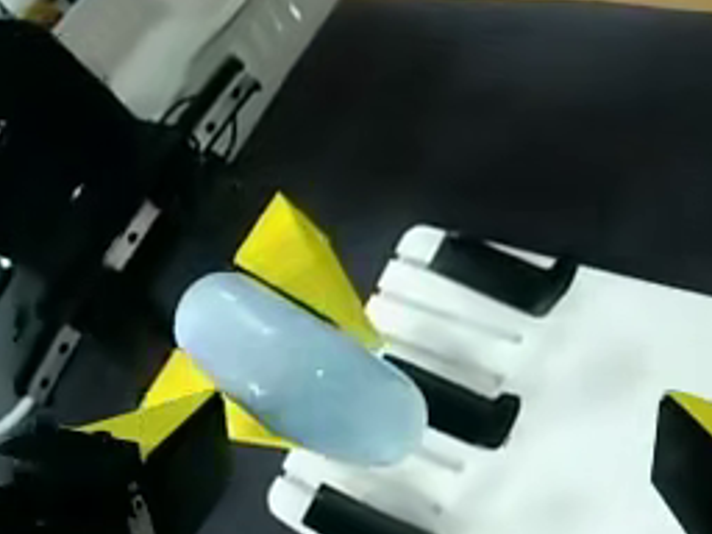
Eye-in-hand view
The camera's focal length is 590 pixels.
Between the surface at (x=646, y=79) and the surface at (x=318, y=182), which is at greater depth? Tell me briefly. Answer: That's the surface at (x=318, y=182).
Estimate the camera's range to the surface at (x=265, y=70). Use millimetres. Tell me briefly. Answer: The depth is 408 mm.
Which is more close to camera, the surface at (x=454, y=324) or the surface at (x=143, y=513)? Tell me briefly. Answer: The closer one is the surface at (x=143, y=513).
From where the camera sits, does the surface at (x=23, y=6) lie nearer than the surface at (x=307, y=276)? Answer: No
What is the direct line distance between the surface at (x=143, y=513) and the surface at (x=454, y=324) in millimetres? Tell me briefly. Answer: Somewhere around 198 mm.
